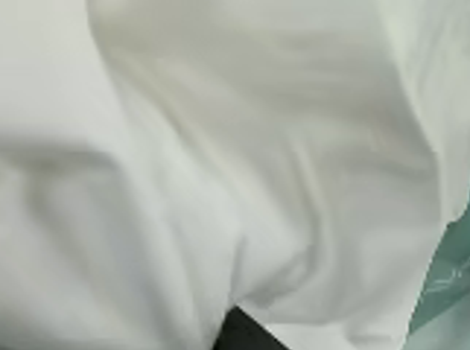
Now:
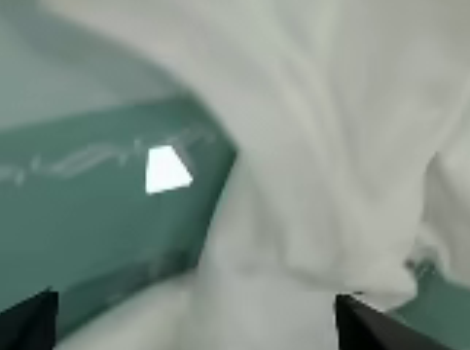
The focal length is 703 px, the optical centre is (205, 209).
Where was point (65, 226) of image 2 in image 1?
out of view
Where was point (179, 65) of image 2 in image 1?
out of view
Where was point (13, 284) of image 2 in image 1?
out of view
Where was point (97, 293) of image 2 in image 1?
out of view
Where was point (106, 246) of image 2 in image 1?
out of view
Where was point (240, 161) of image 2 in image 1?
out of view
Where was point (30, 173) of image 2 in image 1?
out of view
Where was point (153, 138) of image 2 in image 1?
out of view
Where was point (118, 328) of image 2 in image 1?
out of view
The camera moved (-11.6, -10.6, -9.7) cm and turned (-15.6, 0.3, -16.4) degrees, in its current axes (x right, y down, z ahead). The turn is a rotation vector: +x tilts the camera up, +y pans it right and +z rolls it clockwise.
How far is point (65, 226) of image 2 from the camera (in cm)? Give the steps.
In image 1: out of view, so can't triangulate
Depth: about 24.6 cm
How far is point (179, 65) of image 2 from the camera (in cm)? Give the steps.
In image 1: out of view, so can't triangulate
Depth: about 23.2 cm
